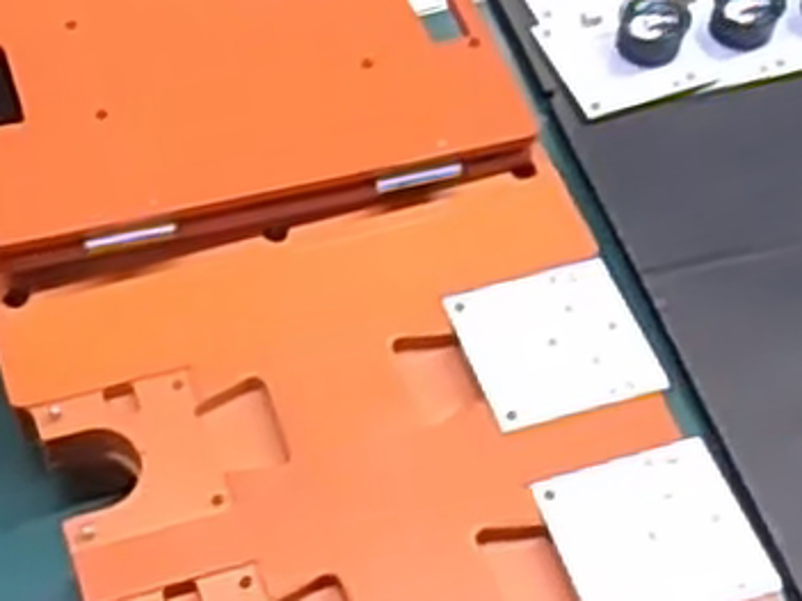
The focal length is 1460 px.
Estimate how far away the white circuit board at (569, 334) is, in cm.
39.3
